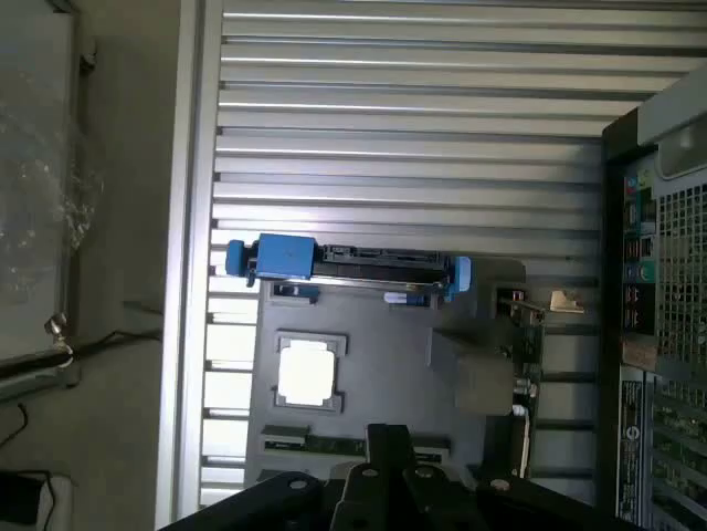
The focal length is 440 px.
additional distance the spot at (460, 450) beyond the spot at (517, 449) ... 7.1 cm.
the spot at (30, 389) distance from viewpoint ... 105.2 cm.
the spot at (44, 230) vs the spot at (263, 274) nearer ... The spot at (263, 274).
